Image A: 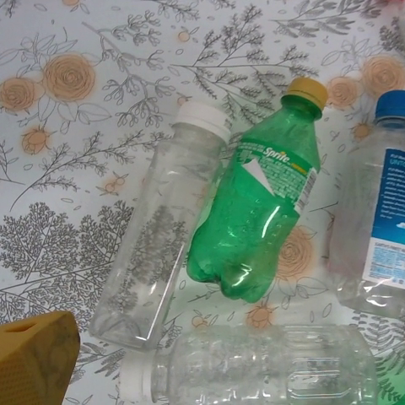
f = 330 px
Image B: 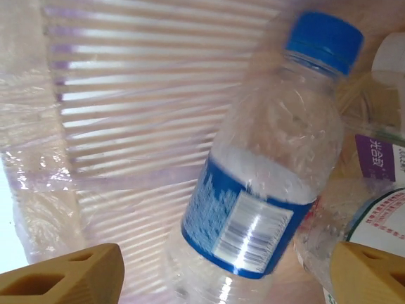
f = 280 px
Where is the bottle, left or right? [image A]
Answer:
Right.
